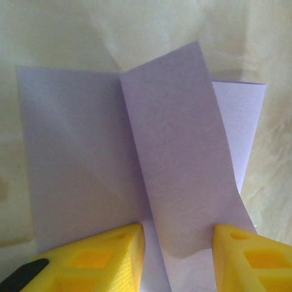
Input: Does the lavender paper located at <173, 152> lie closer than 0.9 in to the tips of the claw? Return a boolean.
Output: False
